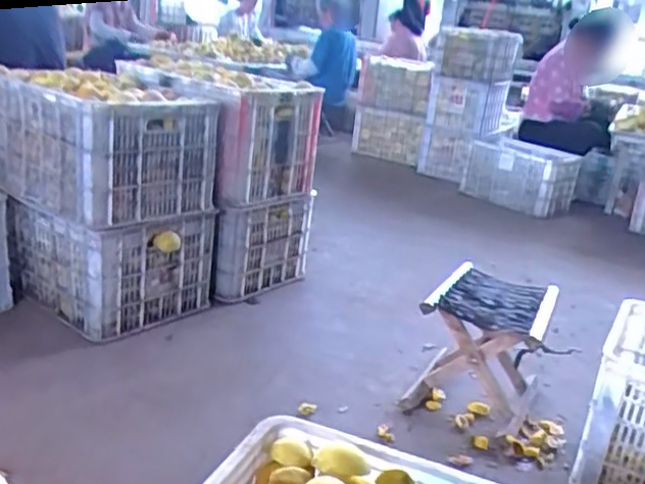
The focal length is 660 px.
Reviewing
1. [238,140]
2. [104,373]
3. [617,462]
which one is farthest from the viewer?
[238,140]

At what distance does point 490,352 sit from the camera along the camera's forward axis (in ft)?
4.610

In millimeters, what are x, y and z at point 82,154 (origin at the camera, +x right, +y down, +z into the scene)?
(-469, -171, 1305)

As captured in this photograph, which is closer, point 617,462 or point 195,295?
point 617,462

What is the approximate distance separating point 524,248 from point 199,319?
4.715 feet

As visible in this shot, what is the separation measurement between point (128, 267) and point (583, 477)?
100.5 centimetres

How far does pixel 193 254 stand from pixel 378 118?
5.286 ft

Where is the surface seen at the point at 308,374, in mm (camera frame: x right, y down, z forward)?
(-30, 290, 1442)

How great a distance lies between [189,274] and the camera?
5.106 ft

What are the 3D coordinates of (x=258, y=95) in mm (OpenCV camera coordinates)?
(-145, -335, 1506)

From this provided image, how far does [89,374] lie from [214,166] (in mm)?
524

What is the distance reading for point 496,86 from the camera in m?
2.720

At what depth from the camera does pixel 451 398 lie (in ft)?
4.713

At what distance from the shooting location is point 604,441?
1.146 m

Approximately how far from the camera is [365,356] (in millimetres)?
1561

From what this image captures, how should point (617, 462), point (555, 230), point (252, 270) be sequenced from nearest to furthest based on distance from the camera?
point (617, 462) → point (252, 270) → point (555, 230)

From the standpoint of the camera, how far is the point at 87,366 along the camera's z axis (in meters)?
1.419

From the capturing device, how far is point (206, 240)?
1565 mm

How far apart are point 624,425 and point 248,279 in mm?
970

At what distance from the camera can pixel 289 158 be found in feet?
5.400

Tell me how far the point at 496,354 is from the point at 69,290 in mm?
959

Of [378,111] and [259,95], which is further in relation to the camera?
[378,111]

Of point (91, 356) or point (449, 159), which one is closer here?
point (91, 356)
